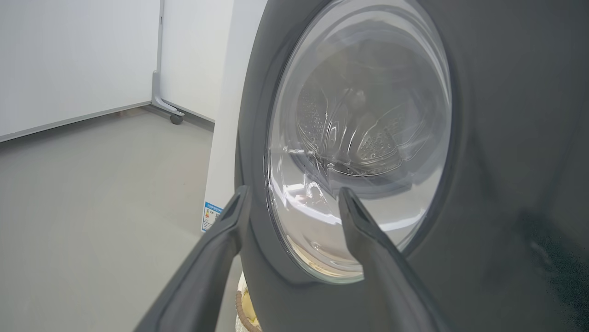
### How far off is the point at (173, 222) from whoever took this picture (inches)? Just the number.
26.1

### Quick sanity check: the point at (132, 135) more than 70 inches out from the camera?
No.

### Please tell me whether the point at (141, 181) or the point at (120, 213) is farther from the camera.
point at (141, 181)

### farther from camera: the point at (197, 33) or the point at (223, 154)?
point at (197, 33)

